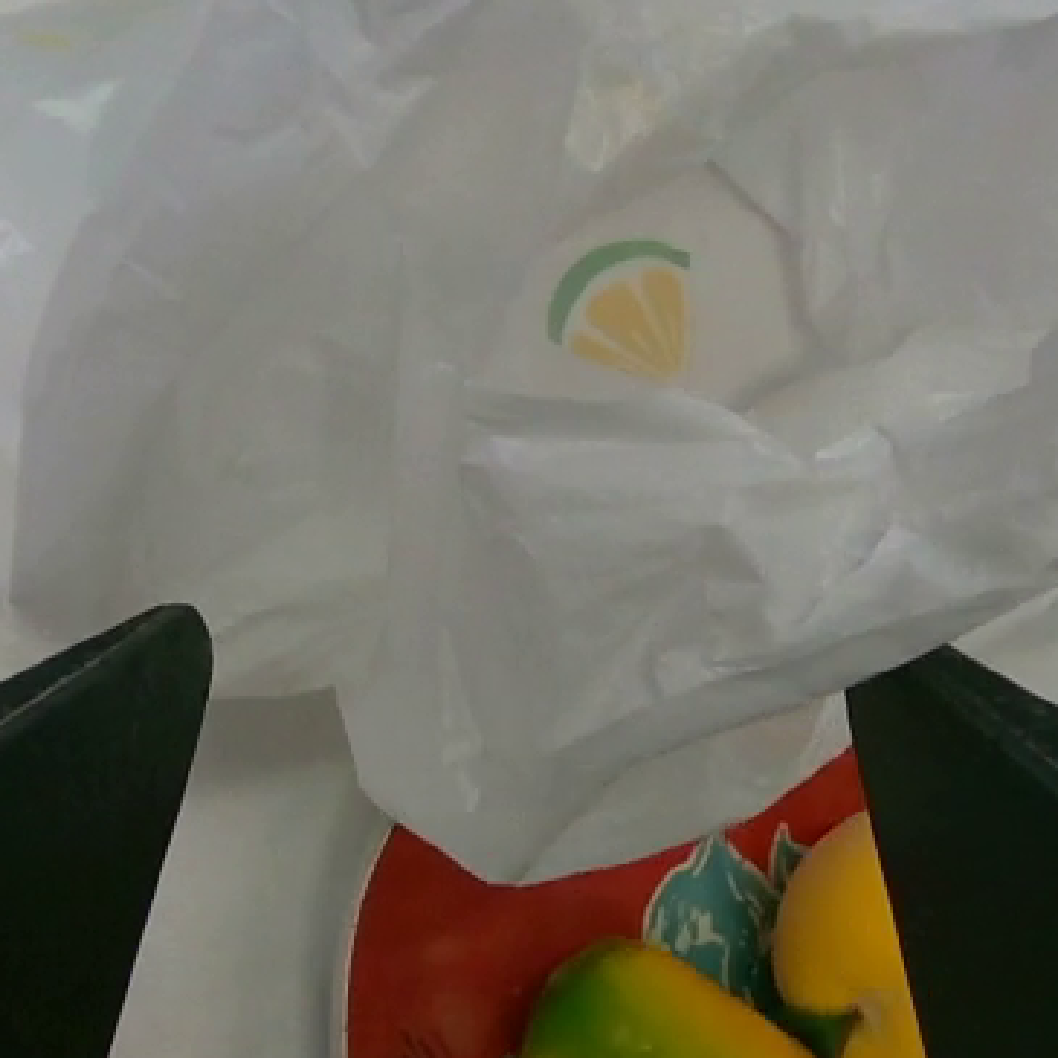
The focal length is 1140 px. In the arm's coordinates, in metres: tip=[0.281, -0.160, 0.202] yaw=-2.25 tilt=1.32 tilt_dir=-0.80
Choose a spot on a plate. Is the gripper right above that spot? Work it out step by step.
Plate: pixel (447, 963)
Where the gripper would land: (254, 814)
Error right in the picture ~ 0.050 m
Error up in the picture ~ -0.036 m
Picture right, in the arm's axes = (cos(yaw), sin(yaw)) = (cos(-2.25), sin(-2.25)) = (-0.628, -0.778)
Picture up, in the arm's axes = (-sin(yaw), cos(yaw)) = (0.778, -0.628)
Move = error right * picture right + error up * picture up = 0.050 * (-0.628, -0.778) + (-0.036) * (0.778, -0.628) = (-0.059, -0.016) m
Goal = tip + move = (0.281, -0.160) + (-0.059, -0.016) = (0.222, -0.176) m
Length of the move = sqrt((-0.059)**2 + (-0.016)**2) = 0.061 m
Lined up (within 0.02 m)? 0.061 >= 0.02, so no
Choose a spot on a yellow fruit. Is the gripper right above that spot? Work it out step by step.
Yellow fruit: pixel (842, 966)
Where the gripper would land: (254, 814)
Error right in the picture ~ 0.144 m
Error up in the picture ~ -0.037 m
Picture right, in the arm's axes = (cos(yaw), sin(yaw)) = (cos(-2.25), sin(-2.25)) = (-0.628, -0.778)
Picture up, in the arm's axes = (-sin(yaw), cos(yaw)) = (0.778, -0.628)
Move = error right * picture right + error up * picture up = 0.144 * (-0.628, -0.778) + (-0.037) * (0.778, -0.628) = (-0.119, -0.089) m
Goal = tip + move = (0.281, -0.160) + (-0.119, -0.089) = (0.162, -0.249) m
Length of the move = sqrt((-0.119)**2 + (-0.089)**2) = 0.149 m
Lined up (within 0.02 m)? 0.149 >= 0.02, so no
